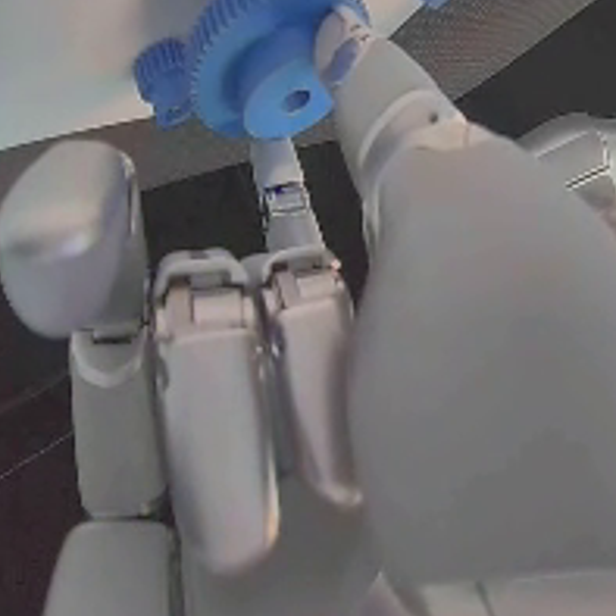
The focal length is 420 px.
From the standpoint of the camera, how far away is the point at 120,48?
13.4 cm

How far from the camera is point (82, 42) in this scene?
0.121m

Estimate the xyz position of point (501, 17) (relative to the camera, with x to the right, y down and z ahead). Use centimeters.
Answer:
(17.8, -21.8, 32.5)

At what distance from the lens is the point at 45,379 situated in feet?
2.091

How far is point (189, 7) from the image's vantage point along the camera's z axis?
13.5 centimetres

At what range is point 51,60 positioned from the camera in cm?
11.9

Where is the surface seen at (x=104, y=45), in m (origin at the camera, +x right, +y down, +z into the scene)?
(-0.074, -0.068, 0.128)

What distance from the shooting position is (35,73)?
0.392 feet

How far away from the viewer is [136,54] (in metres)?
0.143

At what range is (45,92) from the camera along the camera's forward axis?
0.430 ft

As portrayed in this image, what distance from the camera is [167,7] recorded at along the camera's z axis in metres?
0.128
